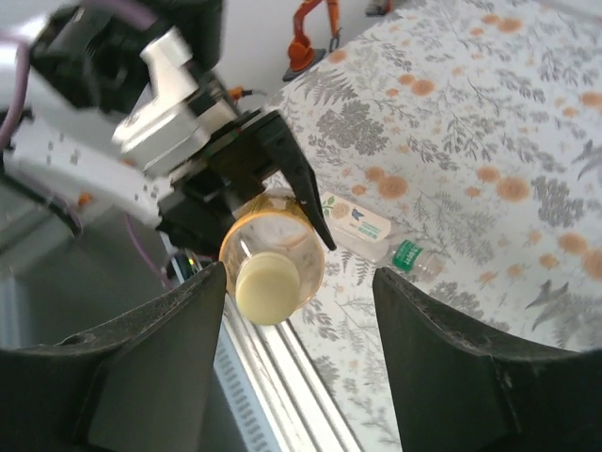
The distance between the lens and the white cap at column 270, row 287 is 17 cm.
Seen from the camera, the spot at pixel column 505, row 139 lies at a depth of 58 cm.
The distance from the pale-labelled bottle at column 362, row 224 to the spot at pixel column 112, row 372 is 47 cm.
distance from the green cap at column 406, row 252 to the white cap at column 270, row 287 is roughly 36 cm
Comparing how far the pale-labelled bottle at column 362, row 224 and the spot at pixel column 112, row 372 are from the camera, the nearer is the spot at pixel column 112, row 372.
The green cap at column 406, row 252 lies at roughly 50 cm from the camera.
